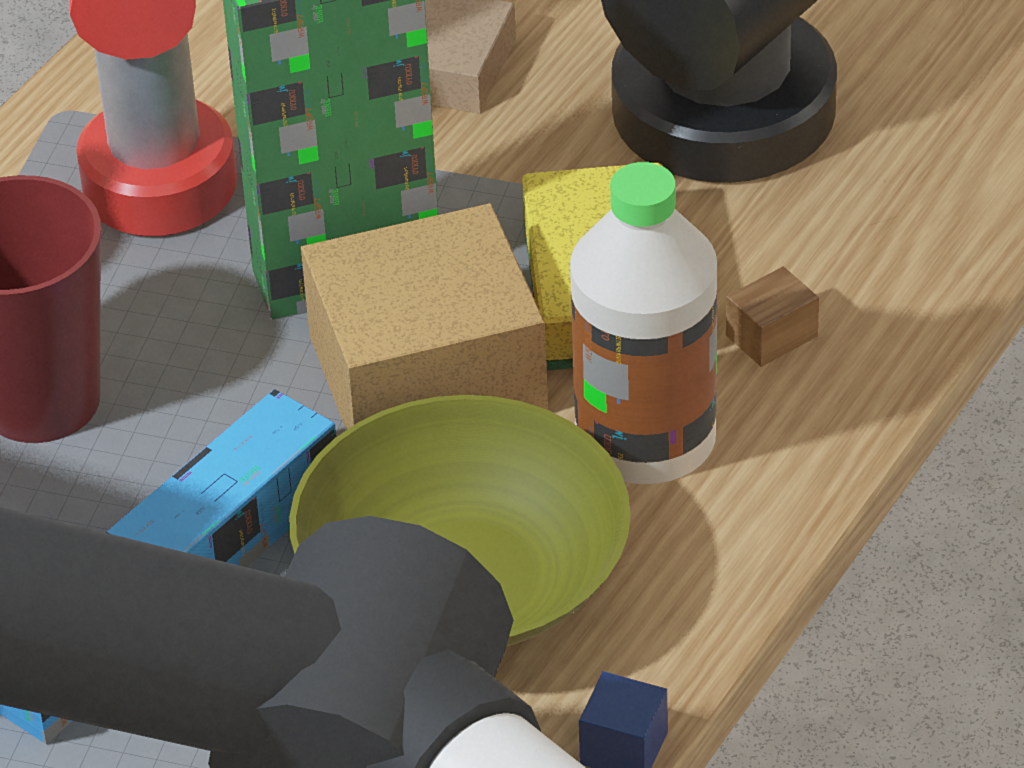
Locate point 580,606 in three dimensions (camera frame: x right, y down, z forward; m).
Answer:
(0.031, 0.102, 1.749)

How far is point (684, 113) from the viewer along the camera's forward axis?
1.995m

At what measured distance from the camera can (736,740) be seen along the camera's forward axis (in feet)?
9.092

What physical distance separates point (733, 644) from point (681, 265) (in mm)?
178

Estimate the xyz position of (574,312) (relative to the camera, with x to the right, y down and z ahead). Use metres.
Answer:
(0.030, -0.034, 1.807)

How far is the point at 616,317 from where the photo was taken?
5.838ft

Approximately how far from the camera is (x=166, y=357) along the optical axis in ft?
6.320

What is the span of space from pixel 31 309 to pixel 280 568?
17.0 centimetres

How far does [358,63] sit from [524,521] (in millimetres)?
235

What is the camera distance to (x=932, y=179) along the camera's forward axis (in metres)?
2.004

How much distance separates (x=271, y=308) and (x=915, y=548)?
3.498 feet

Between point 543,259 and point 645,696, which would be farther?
point 543,259

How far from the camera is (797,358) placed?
1.913 meters

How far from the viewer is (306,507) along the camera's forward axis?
179.6 cm

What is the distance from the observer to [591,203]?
194.5cm

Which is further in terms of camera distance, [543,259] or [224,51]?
[224,51]

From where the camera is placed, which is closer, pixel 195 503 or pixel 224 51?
pixel 195 503
